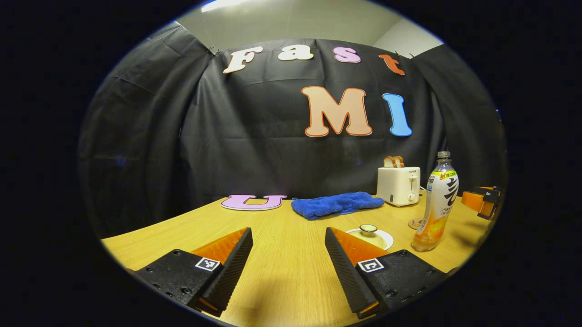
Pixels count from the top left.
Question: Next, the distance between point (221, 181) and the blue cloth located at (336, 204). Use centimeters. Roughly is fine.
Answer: Around 62 cm.

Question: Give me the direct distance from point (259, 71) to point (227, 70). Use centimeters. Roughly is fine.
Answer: Around 28 cm.

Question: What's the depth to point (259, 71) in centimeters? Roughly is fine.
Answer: Around 72 cm.

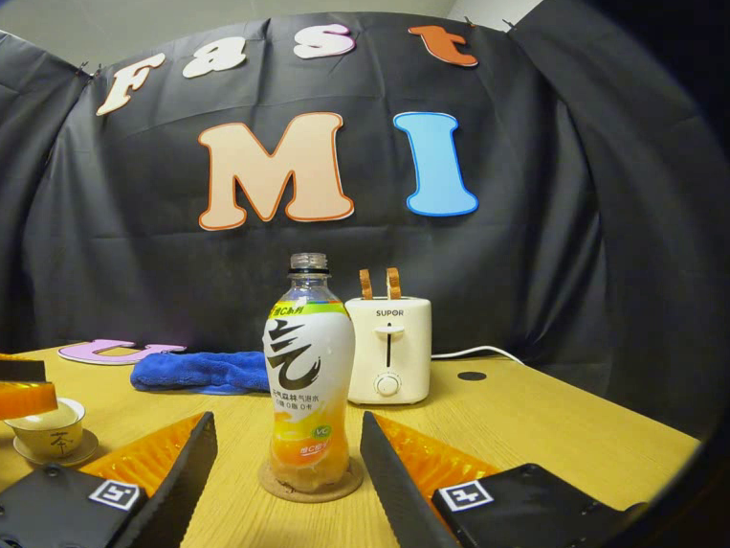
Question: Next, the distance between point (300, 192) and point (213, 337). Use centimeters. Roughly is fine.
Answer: Around 47 cm.

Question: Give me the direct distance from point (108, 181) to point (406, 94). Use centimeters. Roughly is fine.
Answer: Around 94 cm.

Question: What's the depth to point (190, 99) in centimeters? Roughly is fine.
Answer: Around 67 cm.

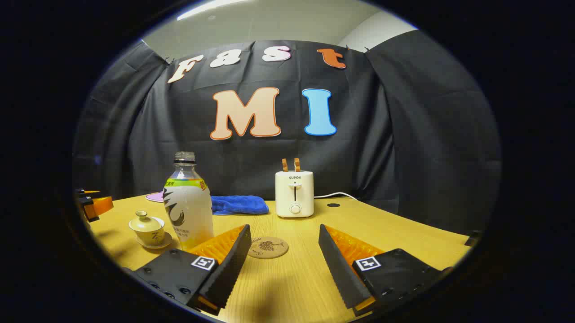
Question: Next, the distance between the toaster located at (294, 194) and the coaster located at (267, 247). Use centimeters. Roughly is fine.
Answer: Around 22 cm.

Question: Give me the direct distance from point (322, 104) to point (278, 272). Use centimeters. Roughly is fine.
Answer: Around 84 cm.

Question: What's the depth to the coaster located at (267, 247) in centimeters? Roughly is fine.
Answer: Around 26 cm.

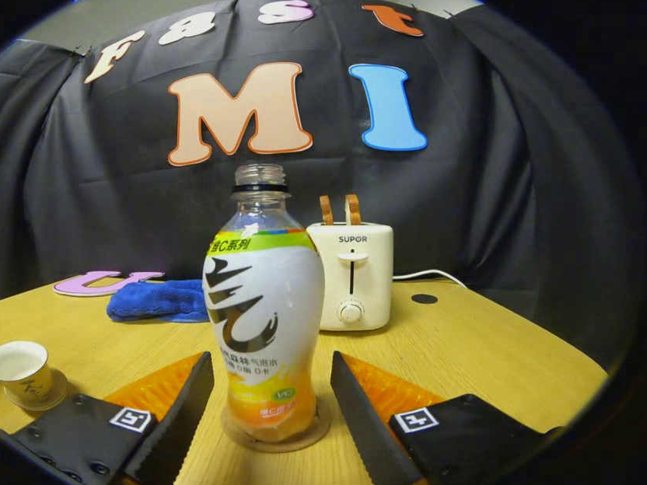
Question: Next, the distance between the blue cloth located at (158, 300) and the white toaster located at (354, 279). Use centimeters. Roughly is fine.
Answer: Around 34 cm.

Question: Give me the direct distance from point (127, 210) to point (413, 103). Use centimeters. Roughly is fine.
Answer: Around 96 cm.

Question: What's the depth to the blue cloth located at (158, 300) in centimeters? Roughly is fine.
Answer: Around 36 cm.

